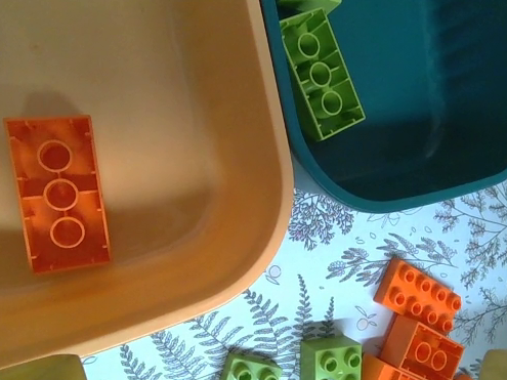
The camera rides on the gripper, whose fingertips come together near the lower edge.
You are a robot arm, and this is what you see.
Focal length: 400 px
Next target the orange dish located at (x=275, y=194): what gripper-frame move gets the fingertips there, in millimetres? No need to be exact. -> left 3 mm, up 11 mm, forward 84 mm
